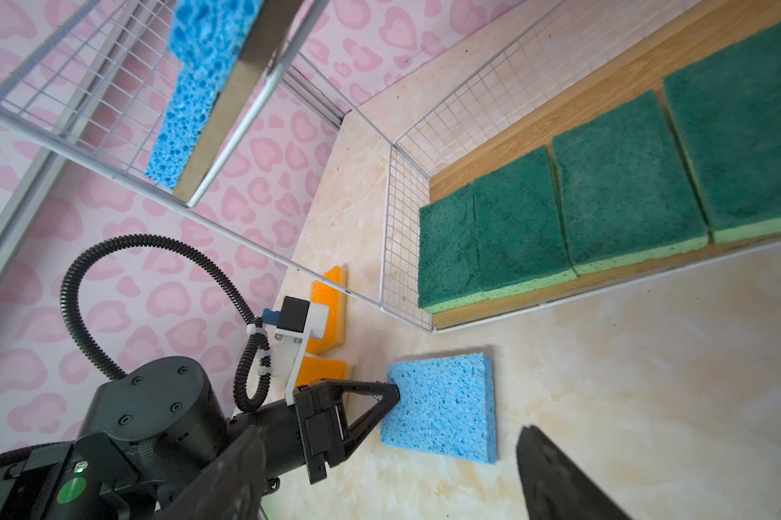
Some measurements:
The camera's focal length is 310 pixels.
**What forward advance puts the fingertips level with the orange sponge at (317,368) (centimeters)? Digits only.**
25.5

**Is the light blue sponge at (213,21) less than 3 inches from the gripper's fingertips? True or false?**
false

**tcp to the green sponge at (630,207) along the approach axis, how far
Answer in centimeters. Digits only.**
13.5

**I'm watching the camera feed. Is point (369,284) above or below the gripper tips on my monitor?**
above

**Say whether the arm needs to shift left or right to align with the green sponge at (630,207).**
right

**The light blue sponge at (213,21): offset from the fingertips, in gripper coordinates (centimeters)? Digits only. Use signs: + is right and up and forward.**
(-4.6, 10.7, 4.1)

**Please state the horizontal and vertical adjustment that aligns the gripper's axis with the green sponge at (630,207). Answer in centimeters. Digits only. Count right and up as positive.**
(16.1, 3.2)

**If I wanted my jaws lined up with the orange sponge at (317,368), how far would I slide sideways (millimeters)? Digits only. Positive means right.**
-94

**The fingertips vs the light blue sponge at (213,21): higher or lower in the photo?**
lower

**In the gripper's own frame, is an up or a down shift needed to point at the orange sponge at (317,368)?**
down

